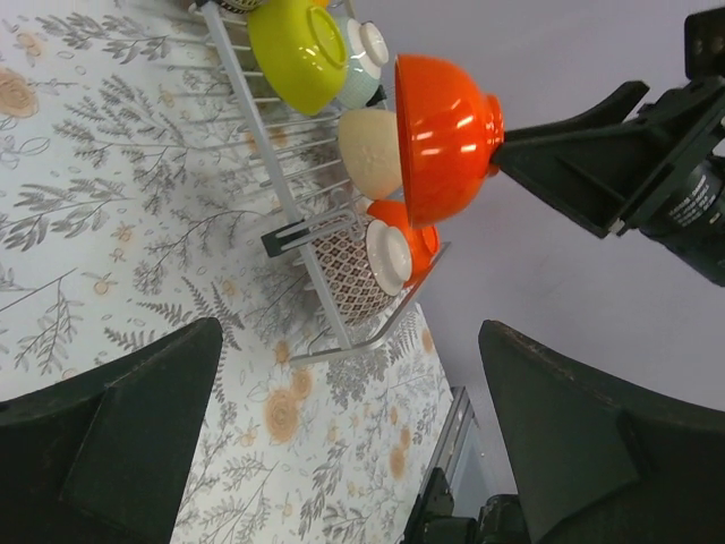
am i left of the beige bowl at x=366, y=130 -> yep
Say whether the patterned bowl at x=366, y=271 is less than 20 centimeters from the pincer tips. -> nope
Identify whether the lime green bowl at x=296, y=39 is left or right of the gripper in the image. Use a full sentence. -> To center on the lime green bowl at x=296, y=39, the arm must translate left.
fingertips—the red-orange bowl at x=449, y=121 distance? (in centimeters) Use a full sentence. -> The red-orange bowl at x=449, y=121 sits 14.8 centimeters from the gripper's fingertips.
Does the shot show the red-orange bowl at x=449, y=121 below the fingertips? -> Nope.
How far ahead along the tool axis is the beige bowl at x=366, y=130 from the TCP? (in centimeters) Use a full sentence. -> In the pointing direction, the distance still to close between the jaws and the beige bowl at x=366, y=130 is 35.6 centimeters.
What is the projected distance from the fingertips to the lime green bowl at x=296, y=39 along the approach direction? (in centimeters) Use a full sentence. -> Along the gripper's pointing direction, the lime green bowl at x=296, y=39 lies ahead of the fingertips by 32.8 centimeters.
